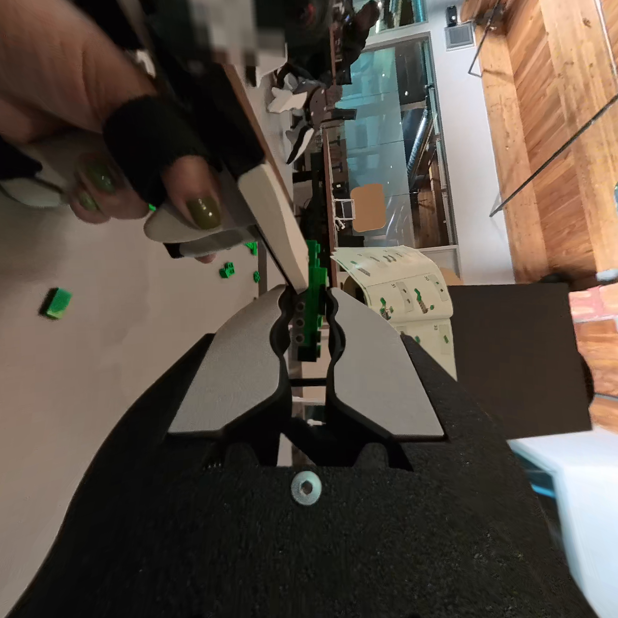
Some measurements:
What's the camera depth reading for the point at <159, 408>?
68 mm
Distance of the point at <385, 74> from the lens?
4404 mm
What depth does the camera see the point at <573, 92> at?
2510 mm
How far would I have to move to get from the point at <159, 408> to the point at <385, 74> in a straight line?
6052 mm
How far is the point at <465, 254> from where the picture was taken?
3729 mm
Could you check which is nearer to the camera, the point at <3, 89> or the point at <478, 323>?
the point at <3, 89>
Estimate the distance from the camera to the point at <306, 266>.
124 mm
For the log: distance between the point at <3, 89> and the point at <465, 254>?
4396 mm
